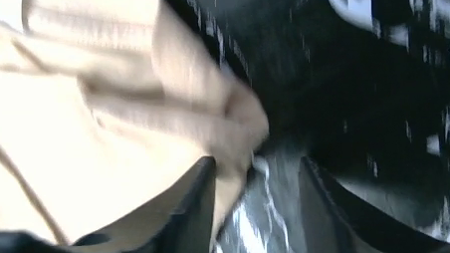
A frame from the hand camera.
Is it a move to the right to line the TCP up with the tan cloth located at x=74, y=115? True or false?
False
Ignoring left-right and up-down, how far ahead of the fingers along the tool axis is the tan cloth? In mm, please.
39
